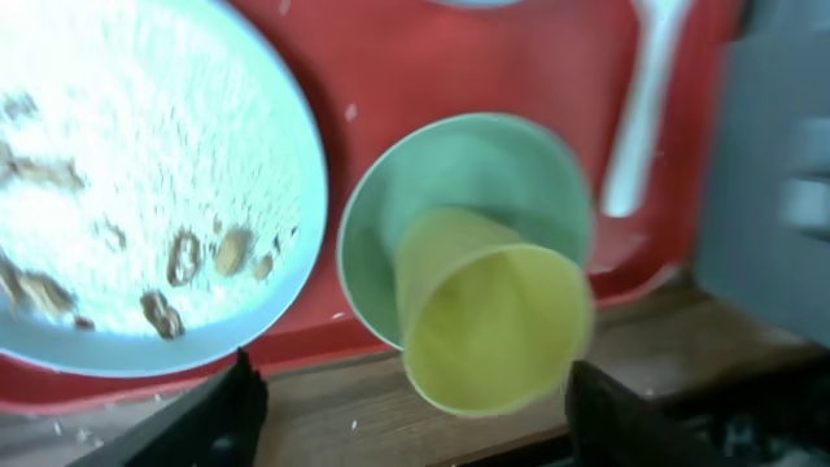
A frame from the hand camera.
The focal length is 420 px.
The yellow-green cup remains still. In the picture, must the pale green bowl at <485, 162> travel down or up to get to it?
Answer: Down
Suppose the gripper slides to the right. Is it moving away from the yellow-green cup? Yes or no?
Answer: No
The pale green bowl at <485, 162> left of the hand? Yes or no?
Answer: No
